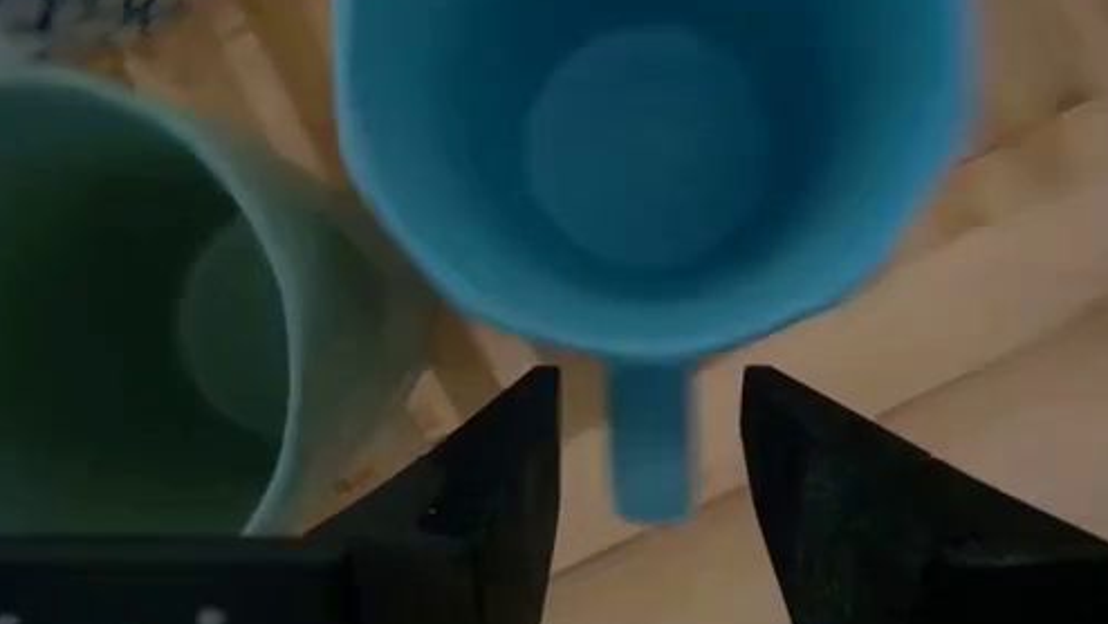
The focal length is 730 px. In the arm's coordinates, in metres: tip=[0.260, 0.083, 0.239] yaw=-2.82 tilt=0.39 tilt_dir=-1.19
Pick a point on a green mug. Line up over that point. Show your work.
Green mug: at (63, 306)
Spot straight below the gripper: (631, 339)
Offset right in the picture ≈ -0.127 m
Offset up in the picture ≈ 0.016 m
Picture right, in the arm's axes = (cos(yaw), sin(yaw)) = (cos(-2.82), sin(-2.82)) = (-0.949, -0.316)
Picture up, in the arm's axes = (-sin(yaw), cos(yaw)) = (0.316, -0.949)
Move = offset right × picture right + offset up × picture up = -0.127 × (-0.949, -0.316) + 0.016 × (0.316, -0.949) = (0.126, 0.025) m
Target = tip + move = (0.260, 0.083) + (0.126, 0.025) = (0.386, 0.108) m
Distance to move = √(0.126² + 0.025²) = 0.128 m
Already lined up (within 0.02 m)? 0.128 ≥ 0.02, so no
